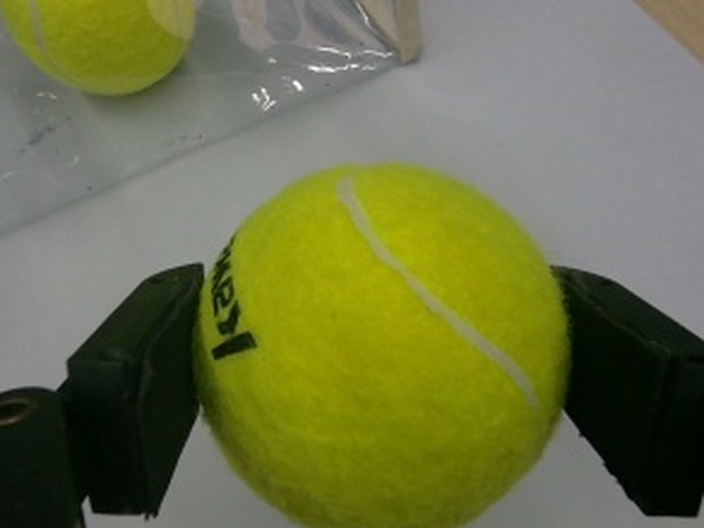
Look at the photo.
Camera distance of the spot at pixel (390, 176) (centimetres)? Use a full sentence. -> The spot at pixel (390, 176) appears at a camera distance of 8.3 centimetres.
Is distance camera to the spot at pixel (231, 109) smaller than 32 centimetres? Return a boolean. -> True
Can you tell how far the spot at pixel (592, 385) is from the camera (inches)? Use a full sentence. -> The distance from the camera to the spot at pixel (592, 385) is 3.3 inches.
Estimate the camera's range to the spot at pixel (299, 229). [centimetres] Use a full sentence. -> The spot at pixel (299, 229) appears at a camera distance of 7.8 centimetres.
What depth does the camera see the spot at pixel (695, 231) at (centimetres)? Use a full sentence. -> Looking through the camera, the spot at pixel (695, 231) is about 21.2 centimetres away.
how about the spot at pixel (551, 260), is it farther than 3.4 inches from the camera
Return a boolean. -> True
